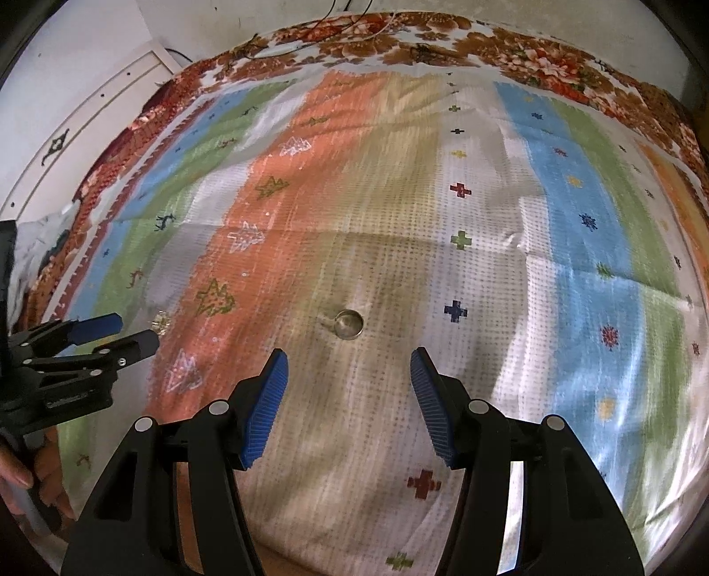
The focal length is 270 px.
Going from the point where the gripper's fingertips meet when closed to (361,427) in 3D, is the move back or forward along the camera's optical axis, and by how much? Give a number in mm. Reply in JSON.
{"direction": "forward", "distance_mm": 23}

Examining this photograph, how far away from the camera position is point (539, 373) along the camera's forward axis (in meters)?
0.146

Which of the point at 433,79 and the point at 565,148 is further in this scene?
the point at 433,79

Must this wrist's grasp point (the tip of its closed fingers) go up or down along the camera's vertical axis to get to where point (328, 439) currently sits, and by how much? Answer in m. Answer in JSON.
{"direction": "down", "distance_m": 0.057}

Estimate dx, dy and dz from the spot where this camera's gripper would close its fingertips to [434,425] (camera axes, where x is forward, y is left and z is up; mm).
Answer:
(-47, -27, -10)

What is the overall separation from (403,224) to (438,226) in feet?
0.093

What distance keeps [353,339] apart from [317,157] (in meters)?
0.210

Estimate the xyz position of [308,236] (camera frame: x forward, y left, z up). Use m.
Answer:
(0.226, 0.038, 0.046)

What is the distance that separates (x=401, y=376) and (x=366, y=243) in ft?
0.344

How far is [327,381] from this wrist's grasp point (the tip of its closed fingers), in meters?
0.049

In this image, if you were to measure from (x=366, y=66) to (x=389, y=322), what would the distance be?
0.522 m

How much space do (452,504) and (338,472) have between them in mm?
74

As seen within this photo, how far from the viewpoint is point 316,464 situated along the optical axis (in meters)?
0.144

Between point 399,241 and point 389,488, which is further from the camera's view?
point 399,241

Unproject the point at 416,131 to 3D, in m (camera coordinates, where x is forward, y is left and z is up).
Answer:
(0.277, -0.074, 0.187)

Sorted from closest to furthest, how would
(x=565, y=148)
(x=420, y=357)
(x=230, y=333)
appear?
(x=420, y=357) → (x=230, y=333) → (x=565, y=148)

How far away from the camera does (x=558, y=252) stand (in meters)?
0.178

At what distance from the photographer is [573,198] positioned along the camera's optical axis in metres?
0.200

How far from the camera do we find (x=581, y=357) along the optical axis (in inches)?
5.62

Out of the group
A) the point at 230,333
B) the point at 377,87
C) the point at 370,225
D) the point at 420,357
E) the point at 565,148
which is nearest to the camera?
the point at 420,357

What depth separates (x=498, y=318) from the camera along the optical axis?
6.56 inches

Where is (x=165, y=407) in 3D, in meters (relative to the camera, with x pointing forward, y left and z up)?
(0.168, 0.153, -0.096)

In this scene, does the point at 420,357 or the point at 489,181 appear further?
the point at 489,181

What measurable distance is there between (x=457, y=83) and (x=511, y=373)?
449 mm

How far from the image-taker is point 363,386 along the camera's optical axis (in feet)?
0.540

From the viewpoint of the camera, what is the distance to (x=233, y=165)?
297 millimetres

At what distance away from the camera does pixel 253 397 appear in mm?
82
